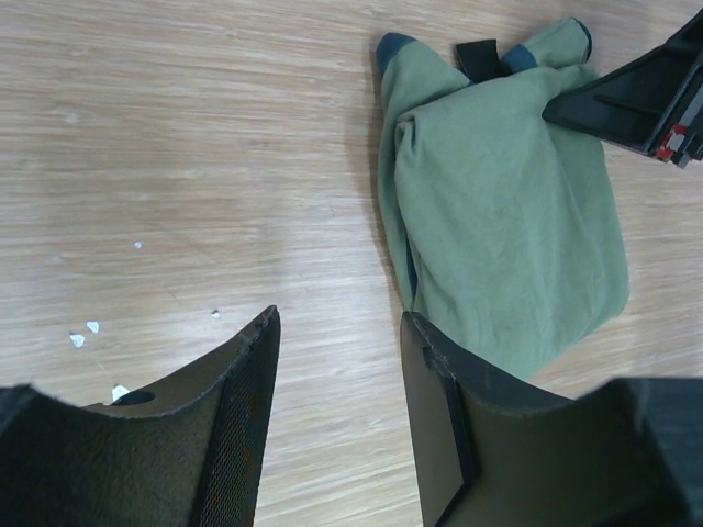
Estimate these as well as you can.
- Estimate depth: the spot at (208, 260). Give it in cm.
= 25.6
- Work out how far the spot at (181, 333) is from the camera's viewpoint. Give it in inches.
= 10.1
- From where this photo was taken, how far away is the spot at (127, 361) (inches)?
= 9.7
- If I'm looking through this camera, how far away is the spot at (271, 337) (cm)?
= 13.0
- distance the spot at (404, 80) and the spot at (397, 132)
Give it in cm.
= 3.3
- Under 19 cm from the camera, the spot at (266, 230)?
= no
